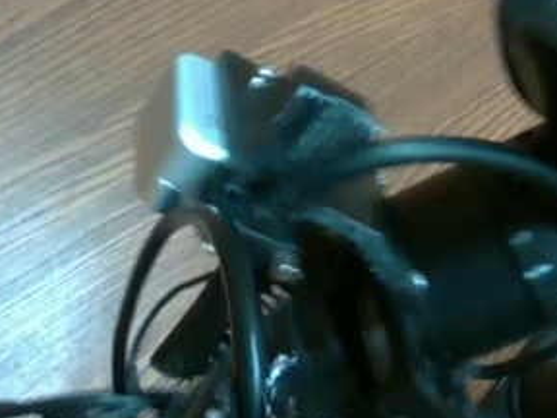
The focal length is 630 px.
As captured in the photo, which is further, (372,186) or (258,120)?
(372,186)

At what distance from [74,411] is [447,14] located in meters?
0.56

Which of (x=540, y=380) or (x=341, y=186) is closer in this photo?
(x=341, y=186)

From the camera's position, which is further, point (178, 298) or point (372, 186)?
point (178, 298)

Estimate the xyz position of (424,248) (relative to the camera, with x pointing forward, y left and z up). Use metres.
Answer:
(0.176, -0.040, -0.011)

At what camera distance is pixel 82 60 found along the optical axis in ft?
1.69

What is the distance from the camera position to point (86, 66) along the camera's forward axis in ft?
1.69

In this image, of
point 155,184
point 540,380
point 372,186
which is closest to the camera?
point 155,184

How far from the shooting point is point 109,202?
48.0 cm

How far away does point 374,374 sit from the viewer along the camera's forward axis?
0.543ft

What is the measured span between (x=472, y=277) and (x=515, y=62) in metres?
0.06

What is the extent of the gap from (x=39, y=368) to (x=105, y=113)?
20.4 cm

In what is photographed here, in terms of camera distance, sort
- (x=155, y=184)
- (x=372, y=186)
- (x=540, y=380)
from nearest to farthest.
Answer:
1. (x=155, y=184)
2. (x=372, y=186)
3. (x=540, y=380)

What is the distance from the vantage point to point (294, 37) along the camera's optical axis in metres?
0.61

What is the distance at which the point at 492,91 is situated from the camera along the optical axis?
68.4cm

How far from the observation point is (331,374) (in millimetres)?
170

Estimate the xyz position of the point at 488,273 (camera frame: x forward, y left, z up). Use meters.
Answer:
(0.170, -0.056, -0.017)

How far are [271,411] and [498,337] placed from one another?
0.380 feet

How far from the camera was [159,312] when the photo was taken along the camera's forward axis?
46.3 cm

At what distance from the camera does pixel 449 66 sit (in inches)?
26.53

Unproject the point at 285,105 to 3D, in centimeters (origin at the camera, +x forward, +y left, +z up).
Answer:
(13.6, -0.1, 2.2)

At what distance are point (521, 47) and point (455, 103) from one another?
1.826ft
